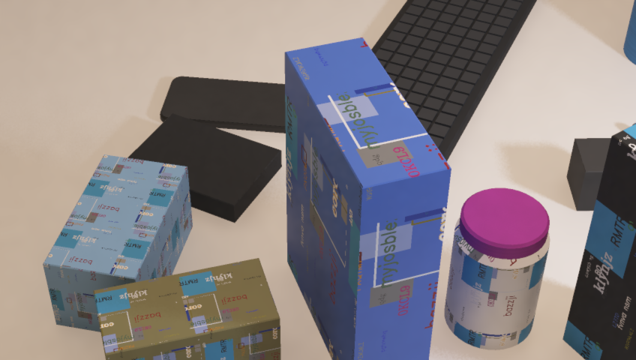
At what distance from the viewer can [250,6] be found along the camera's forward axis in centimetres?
123.2

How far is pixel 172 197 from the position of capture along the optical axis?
2.899 feet

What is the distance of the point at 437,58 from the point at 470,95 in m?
0.067

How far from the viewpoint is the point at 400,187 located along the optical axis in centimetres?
68.3

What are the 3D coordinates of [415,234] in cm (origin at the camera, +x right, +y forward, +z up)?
(6.4, 71.7, -3.6)

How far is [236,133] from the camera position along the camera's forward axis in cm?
105.9

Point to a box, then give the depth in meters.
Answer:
(213, 164), 0.990 meters

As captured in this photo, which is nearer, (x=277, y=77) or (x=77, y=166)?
(x=77, y=166)

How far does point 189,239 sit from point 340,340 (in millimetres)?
201

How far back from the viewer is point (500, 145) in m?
1.049

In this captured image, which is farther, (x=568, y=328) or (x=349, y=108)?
(x=568, y=328)

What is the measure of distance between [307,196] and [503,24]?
46.1 cm

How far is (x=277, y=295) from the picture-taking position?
2.948 ft

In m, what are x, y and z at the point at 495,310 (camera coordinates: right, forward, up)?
(0.134, 0.819, -0.099)

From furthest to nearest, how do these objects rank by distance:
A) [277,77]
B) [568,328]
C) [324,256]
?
[277,77] → [568,328] → [324,256]

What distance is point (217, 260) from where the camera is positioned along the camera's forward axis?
3.044 feet

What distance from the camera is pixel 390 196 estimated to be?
2.251 ft

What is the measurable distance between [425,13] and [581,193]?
32.1cm
